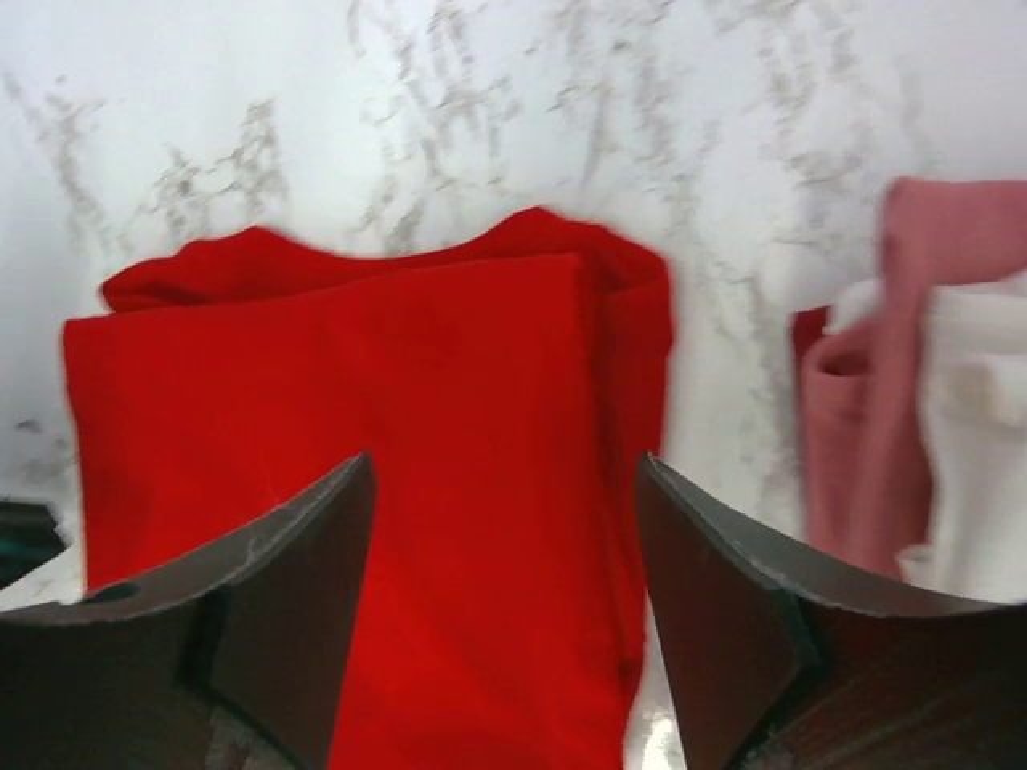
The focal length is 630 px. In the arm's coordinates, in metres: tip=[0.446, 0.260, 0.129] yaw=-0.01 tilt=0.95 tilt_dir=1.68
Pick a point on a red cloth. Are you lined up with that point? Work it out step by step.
Red cloth: pixel (493, 364)
Where the gripper would land if lowered straight down: (537, 461)
Offset right in the picture ≈ -0.015 m
Offset up in the picture ≈ 0.034 m
Picture right, in the arm's axes = (cos(yaw), sin(yaw)) = (cos(-0.01), sin(-0.01)) = (1.000, -0.010)
Picture up, in the arm's axes = (-sin(yaw), cos(yaw)) = (0.010, 1.000)
Move = offset right * picture right + offset up * picture up = -0.015 * (1.000, -0.010) + 0.034 * (0.010, 1.000) = (-0.015, 0.034) m
New position = tip + move = (0.446, 0.260) + (-0.015, 0.034) = (0.431, 0.294) m
Length of the move = sqrt((-0.015)^2 + 0.034^2) = 0.037 m
Lined up (within 0.02 m)? 0.037 >= 0.02, so no
